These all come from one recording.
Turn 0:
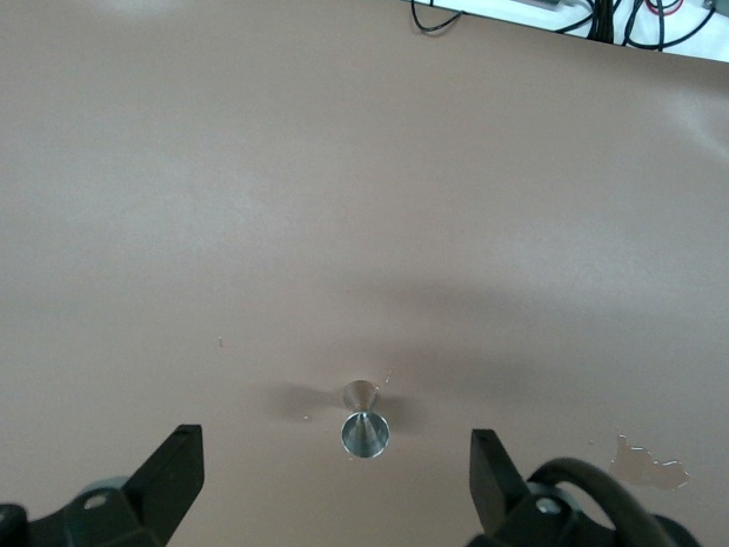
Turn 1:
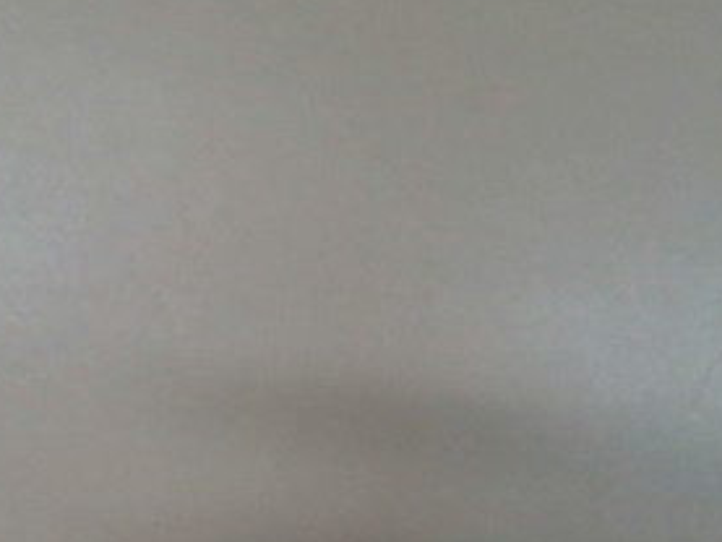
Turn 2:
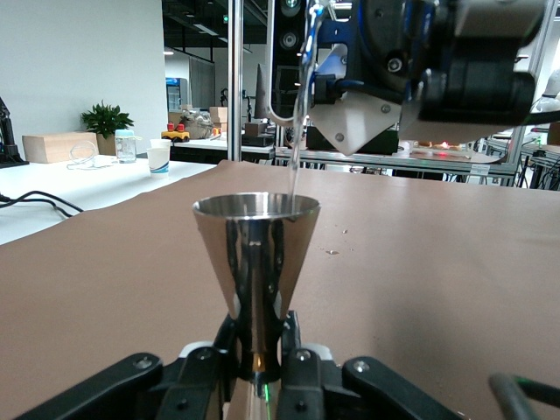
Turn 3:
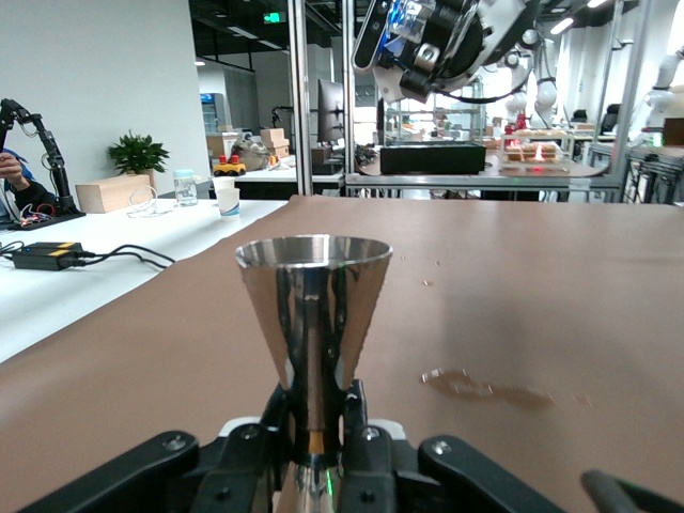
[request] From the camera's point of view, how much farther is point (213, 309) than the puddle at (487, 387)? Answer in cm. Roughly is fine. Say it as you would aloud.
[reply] nineteen centimetres
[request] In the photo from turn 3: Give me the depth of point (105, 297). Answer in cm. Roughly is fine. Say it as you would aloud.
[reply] sixty-six centimetres
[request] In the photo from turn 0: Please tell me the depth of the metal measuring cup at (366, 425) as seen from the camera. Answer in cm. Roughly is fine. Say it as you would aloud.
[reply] forty-seven centimetres
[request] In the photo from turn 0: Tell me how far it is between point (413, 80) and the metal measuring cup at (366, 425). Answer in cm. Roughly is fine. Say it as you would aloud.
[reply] forty centimetres
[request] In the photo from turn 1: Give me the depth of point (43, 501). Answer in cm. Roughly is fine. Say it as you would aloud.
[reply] fifty-one centimetres
